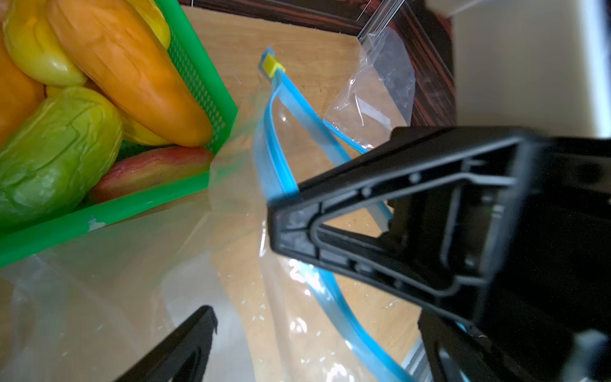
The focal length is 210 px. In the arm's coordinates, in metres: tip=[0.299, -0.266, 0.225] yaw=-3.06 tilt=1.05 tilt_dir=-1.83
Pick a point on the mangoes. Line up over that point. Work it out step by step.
Mangoes: pixel (125, 72)
Going straight down, the gripper lands at: (225, 315)
Error right in the picture ≈ -0.135 m
Error up in the picture ≈ 0.172 m
Picture right, in the arm's axes = (cos(yaw), sin(yaw)) = (cos(-3.06), sin(-3.06)) = (-0.997, -0.082)
Picture up, in the arm's axes = (-sin(yaw), cos(yaw)) = (0.082, -0.997)
Move = error right × picture right + error up × picture up = -0.135 × (-0.997, -0.082) + 0.172 × (0.082, -0.997) = (0.149, -0.160) m
Goal = tip + move = (0.299, -0.266) + (0.149, -0.160) = (0.448, -0.426) m
Length of the move = √(0.149² + (-0.160)²) = 0.219 m
Lined up before the move (within 0.02 m)? 0.219 ≥ 0.02, so no
